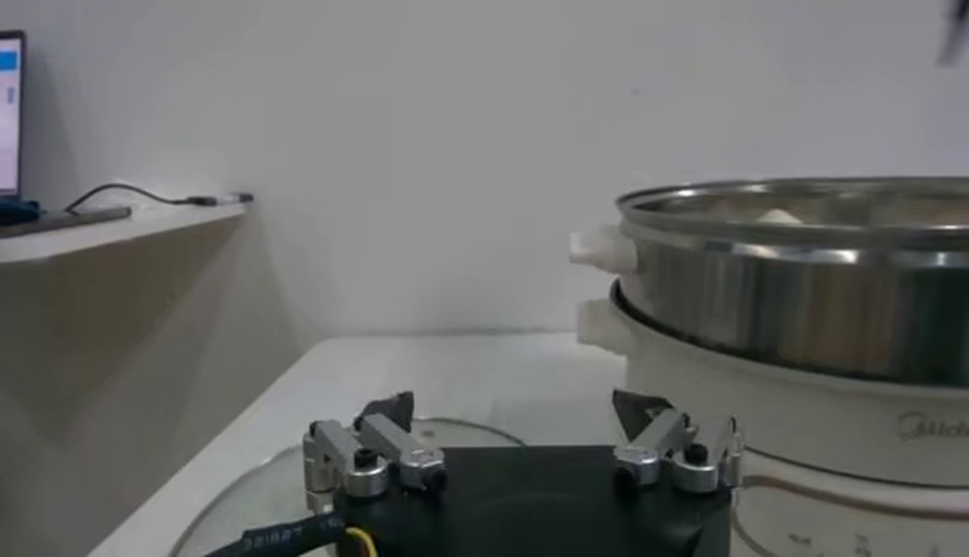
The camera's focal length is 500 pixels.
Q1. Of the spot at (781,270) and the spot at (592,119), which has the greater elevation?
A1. The spot at (592,119) is higher.

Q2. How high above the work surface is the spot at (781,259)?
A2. Its height is 203mm.

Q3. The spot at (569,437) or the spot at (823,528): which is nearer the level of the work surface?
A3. The spot at (569,437) is lower.

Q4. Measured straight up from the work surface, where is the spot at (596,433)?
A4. It's 0mm up.

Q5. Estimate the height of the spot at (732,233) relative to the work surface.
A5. Its height is 214mm.

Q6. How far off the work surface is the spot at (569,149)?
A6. Its height is 254mm.

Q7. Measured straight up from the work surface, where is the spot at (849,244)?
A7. Its height is 212mm.

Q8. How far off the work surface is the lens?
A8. The camera is at 263mm.

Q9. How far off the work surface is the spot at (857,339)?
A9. It's 168mm up.

